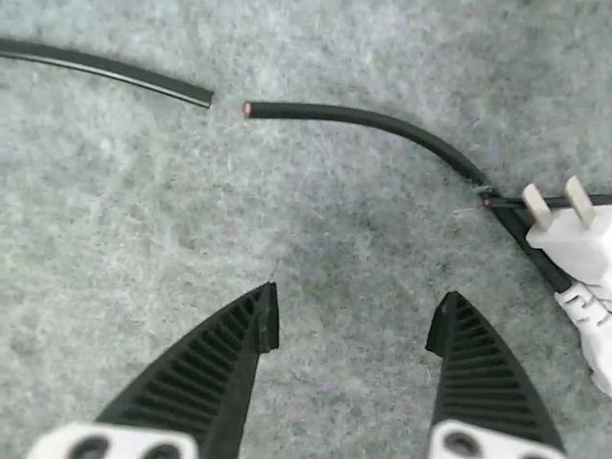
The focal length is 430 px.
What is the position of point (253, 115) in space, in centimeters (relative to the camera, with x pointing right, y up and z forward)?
(-1.5, 2.7, 10.3)

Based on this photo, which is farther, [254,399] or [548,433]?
[254,399]

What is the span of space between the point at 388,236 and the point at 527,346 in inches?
2.48

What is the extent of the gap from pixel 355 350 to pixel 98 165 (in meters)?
0.101

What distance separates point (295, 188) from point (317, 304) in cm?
3.9

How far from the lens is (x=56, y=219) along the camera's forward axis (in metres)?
0.133

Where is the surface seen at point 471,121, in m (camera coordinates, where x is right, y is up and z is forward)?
(0.050, 0.035, 0.140)

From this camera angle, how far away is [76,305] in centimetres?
13.7

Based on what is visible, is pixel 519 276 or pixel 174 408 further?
pixel 519 276

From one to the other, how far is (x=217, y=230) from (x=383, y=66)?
0.242 feet

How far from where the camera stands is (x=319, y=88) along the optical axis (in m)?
0.135

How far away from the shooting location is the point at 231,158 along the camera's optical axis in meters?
0.135

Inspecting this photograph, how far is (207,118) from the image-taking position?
133mm

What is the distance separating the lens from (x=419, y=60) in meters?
0.136

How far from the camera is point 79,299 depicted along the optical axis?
0.449ft

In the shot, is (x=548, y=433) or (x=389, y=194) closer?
(x=548, y=433)

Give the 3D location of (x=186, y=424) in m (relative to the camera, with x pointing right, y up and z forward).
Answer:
(-0.024, -0.036, 0.080)

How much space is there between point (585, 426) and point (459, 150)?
110 mm

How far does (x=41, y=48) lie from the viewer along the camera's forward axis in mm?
126

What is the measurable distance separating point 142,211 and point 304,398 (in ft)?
0.266

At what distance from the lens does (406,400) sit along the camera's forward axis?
0.149 metres
